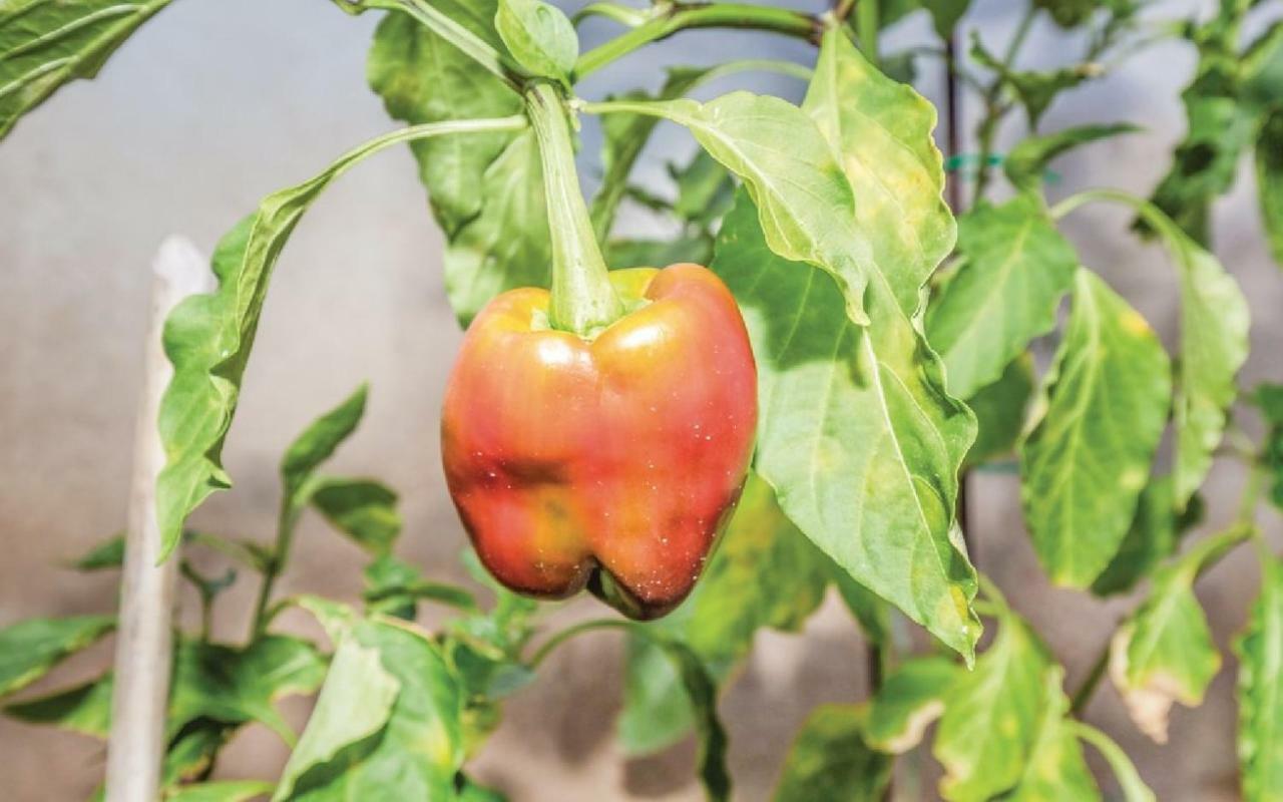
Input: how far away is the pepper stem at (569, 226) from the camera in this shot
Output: About 34.7 centimeters.
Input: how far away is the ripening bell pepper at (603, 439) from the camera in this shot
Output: About 33.2 centimeters.
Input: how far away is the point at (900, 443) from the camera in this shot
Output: About 34.8 centimeters.
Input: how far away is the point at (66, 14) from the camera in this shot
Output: About 36.4 centimeters.
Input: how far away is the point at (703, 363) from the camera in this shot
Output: About 33.1 centimeters.
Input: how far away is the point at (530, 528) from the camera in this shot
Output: About 34.5 centimeters.
